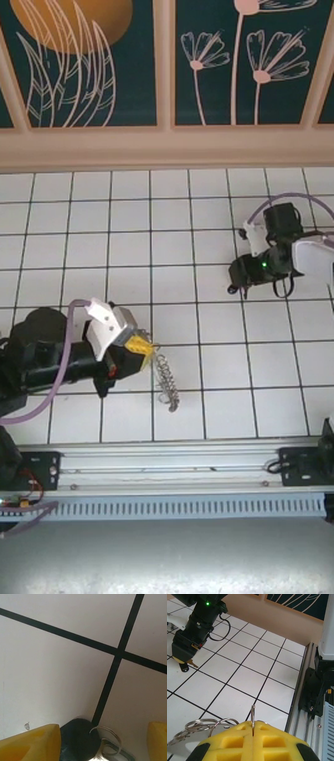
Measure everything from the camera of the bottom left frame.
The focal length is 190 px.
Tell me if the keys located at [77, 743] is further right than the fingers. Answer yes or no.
No.

